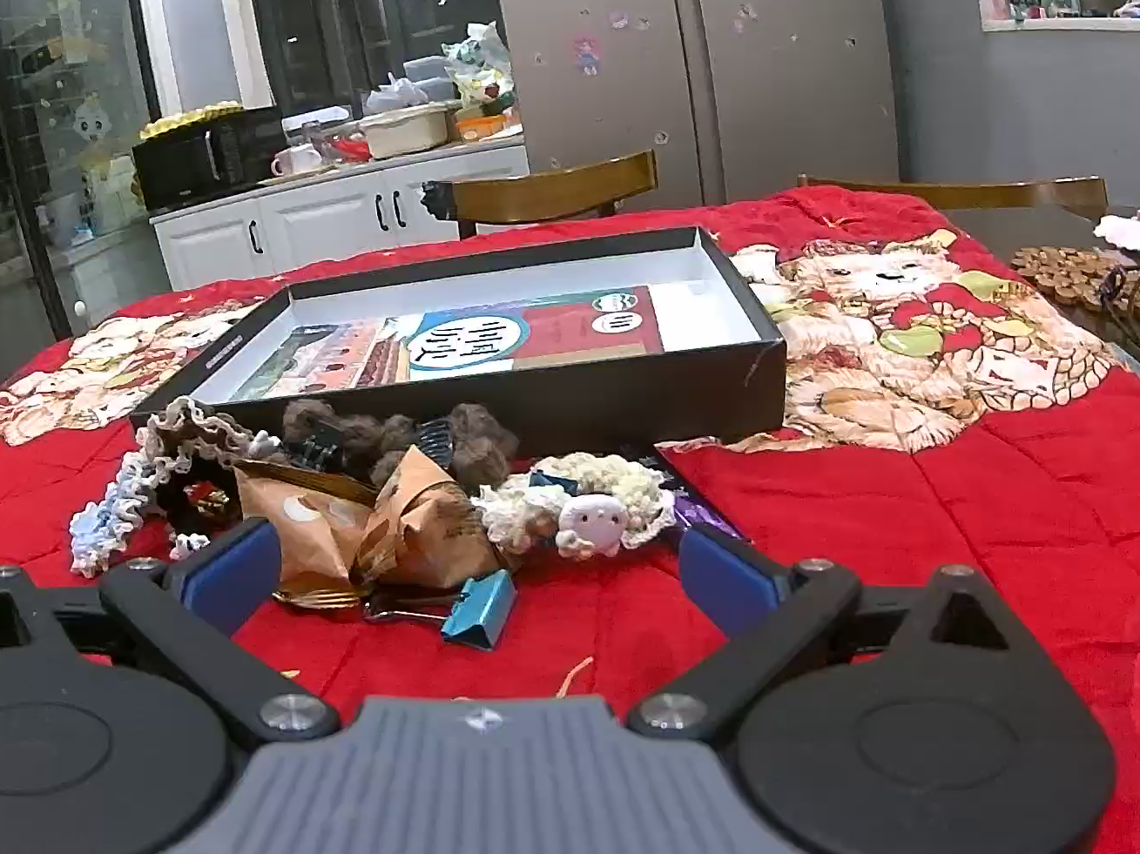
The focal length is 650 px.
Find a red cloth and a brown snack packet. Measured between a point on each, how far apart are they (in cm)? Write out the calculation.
Red cloth: at (858, 505), depth: about 20.5 cm
Brown snack packet: at (422, 536), depth: about 19.2 cm
Gap across the image: about 15.4 cm
Depth gap = 20.5 - 19.2 = 1.3 cm
Distance = sqrt(gap across the image^2 + depth gap^2) = sqrt(15.4^2 + 1.3^2) = 15.5 cm
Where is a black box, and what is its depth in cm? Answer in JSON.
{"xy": [722, 391], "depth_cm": 25.4}
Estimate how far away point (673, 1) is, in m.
1.26
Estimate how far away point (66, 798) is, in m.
0.04
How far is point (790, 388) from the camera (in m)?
0.29
